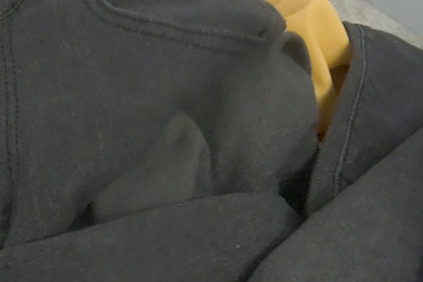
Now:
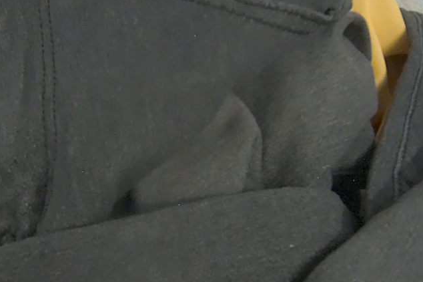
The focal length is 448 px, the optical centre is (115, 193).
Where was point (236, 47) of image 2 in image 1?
[177, 70]
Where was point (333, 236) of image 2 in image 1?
[276, 235]
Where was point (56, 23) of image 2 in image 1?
[17, 56]
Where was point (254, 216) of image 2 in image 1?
[202, 221]
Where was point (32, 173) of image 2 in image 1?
out of view
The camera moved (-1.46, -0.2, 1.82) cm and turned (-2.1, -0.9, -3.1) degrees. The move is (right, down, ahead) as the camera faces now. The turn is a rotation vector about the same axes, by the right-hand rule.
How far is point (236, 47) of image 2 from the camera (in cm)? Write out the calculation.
In image 1: (177, 70)
Lens distortion: small, but non-square pixels can throw off triangulation
Depth by eye ≈ 17.9 cm
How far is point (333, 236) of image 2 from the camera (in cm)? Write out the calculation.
In image 1: (276, 235)
Lens distortion: small
Without the rotation = (276, 235) rotated by (2.1, 0.9, 3.1) degrees = (281, 228)
Disparity in x = 281 - 333 = -52 px
Pixels from centre = 281 - 115 = 166 px
Depth = (focal length * move right - pixels from centre * move ahead) / disparity = (448 * (-1.46) - 166 * 1.82) / (-52) = (-654.08 - 302.12) / (-52) = -956.2 / (-52) = 18.4 cm
